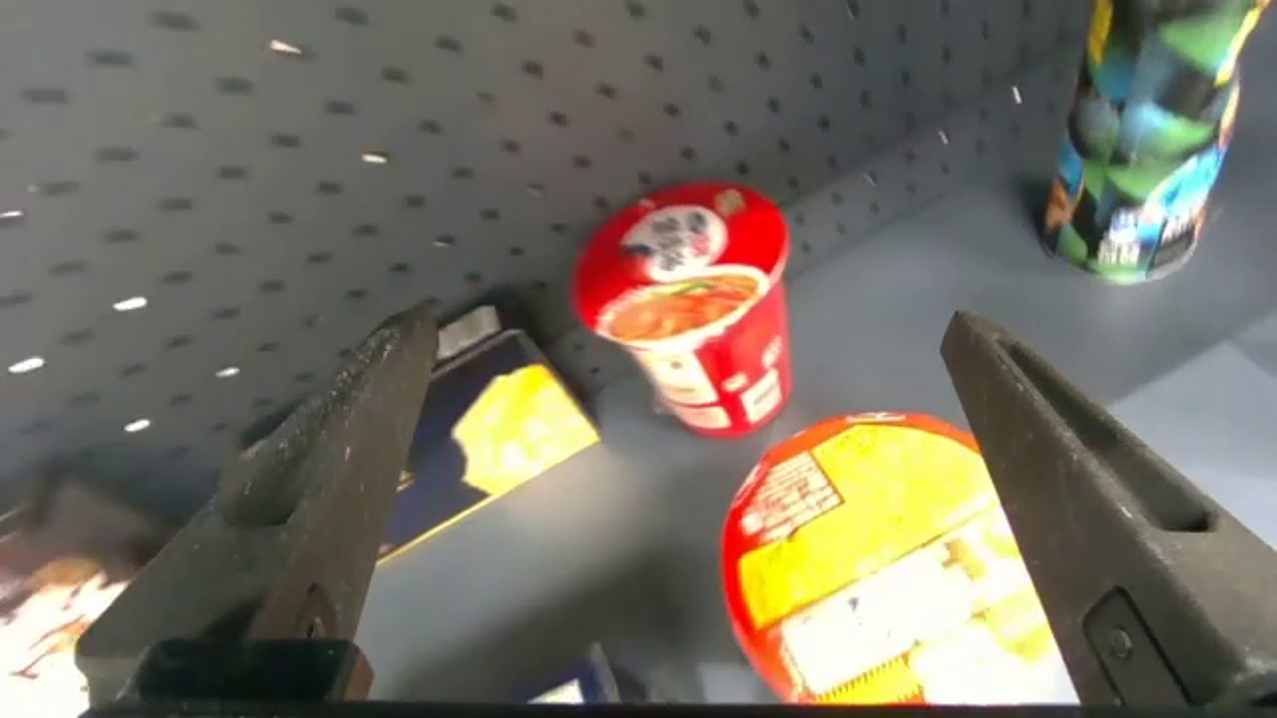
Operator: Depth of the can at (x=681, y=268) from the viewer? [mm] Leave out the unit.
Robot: 301
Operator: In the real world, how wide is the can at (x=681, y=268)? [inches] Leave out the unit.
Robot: 3.7
